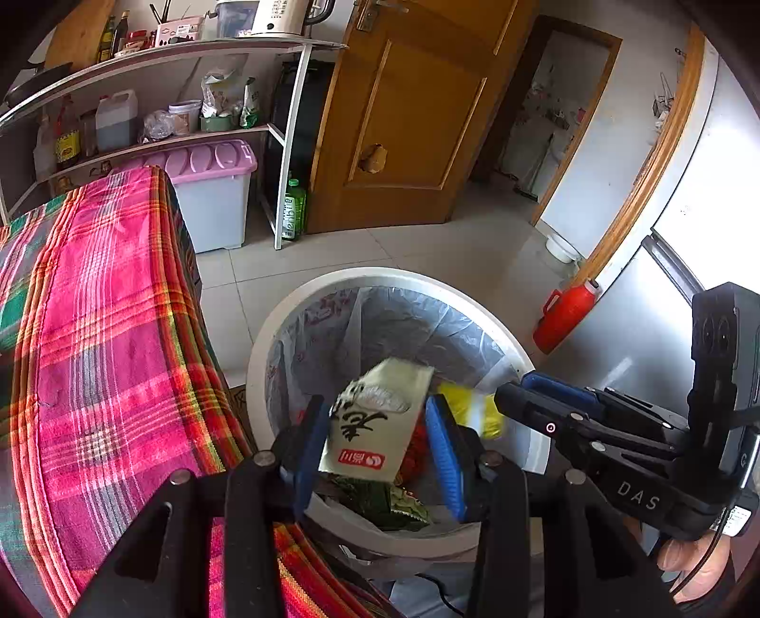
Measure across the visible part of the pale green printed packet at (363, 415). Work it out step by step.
Actual size: about 3.6 cm
Endpoints: (332, 406), (415, 430)
Apparent size = sqrt((415 - 332)^2 + (430 - 406)^2) = 86 px
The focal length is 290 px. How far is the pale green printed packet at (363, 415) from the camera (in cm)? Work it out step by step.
Depth = focal length * actual size / apparent size = 290 * 3.6 / 86 = 12.1 cm
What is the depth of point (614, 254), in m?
0.755
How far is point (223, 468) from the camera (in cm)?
9.7
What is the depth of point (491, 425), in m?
0.156
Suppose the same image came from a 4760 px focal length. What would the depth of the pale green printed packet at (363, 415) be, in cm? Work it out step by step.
Depth = focal length * actual size / apparent size = 4760 * 3.6 / 86 = 199.3 cm
